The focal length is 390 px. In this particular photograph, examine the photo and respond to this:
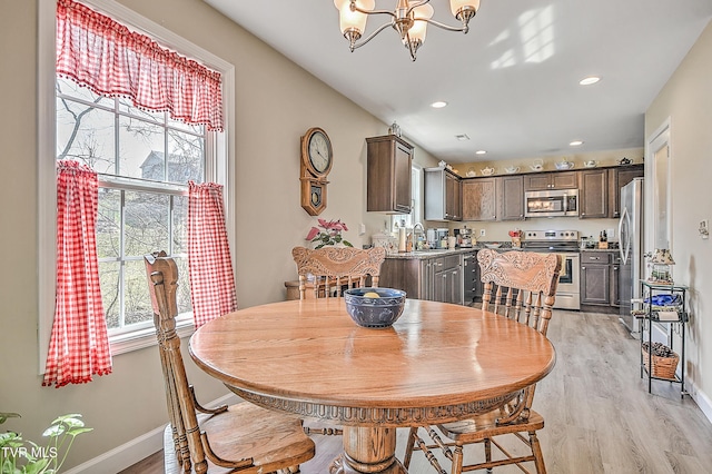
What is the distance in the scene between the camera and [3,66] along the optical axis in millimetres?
1479

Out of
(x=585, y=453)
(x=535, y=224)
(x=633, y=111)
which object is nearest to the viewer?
(x=585, y=453)

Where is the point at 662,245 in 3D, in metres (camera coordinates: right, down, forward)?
(3.08, 0.08, 3.87)

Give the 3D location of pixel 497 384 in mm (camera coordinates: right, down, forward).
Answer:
(320, 332, 868)

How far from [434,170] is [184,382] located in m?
5.55

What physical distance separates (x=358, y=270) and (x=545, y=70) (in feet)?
7.95

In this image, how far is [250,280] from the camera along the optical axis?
268cm

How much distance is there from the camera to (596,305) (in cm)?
585

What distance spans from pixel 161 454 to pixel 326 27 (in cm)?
274

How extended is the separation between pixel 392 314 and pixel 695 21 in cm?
291

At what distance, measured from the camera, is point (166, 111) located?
7.02 feet

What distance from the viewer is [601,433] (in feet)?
7.36

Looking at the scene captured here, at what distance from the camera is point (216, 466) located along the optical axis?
1.04 meters

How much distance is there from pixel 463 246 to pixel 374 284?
5010 mm

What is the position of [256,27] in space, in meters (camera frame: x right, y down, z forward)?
(-0.67, -1.41, 2.59)

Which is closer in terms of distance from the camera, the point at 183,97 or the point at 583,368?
the point at 183,97

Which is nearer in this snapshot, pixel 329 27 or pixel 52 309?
pixel 52 309

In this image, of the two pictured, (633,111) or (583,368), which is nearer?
(583,368)

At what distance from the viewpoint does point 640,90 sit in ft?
12.0

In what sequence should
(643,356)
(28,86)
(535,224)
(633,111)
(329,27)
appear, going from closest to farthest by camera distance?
(28,86) → (329,27) → (643,356) → (633,111) → (535,224)

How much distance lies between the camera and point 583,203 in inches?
245

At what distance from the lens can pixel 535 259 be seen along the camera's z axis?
1642 millimetres

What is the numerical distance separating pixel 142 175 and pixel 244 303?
1028 millimetres
